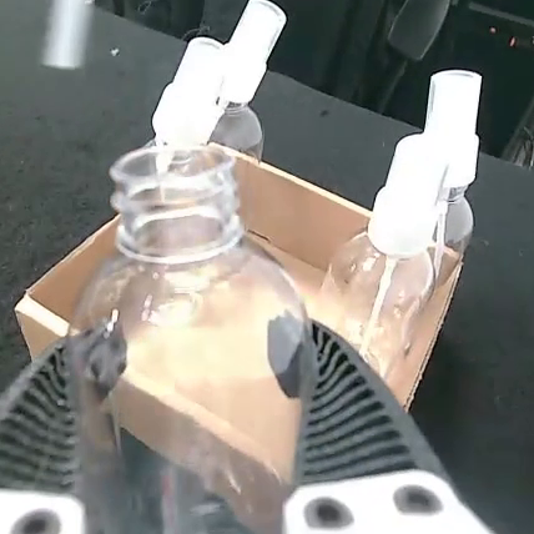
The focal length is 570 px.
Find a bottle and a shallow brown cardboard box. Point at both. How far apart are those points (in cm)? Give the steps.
Bottle: pixel (191, 320), depth ≈ 10.4 cm
Shallow brown cardboard box: pixel (297, 220), depth ≈ 36.0 cm
Gap in the image plane ≈ 5.6 cm
Depth gap = 36.0 − 10.4 = 25.6 cm
Total distance = √(gap in the image plane² + depth gap²) = √(5.6² + 25.6²) = 26.2 cm
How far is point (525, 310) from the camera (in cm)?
35.7
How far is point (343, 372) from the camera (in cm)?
10.4
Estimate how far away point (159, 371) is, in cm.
10.2
